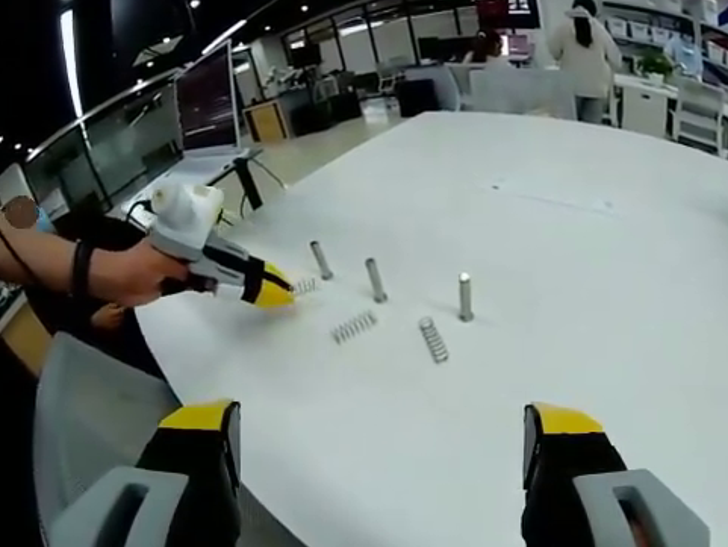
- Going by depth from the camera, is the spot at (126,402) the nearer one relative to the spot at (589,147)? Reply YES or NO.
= YES
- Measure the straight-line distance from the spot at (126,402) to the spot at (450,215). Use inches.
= 20.8
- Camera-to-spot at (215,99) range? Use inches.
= 21.9
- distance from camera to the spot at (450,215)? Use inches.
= 19.7
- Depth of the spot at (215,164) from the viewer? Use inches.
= 23.3
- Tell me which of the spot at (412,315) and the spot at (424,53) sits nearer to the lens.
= spot at (412,315)
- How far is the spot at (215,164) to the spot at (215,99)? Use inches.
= 5.8
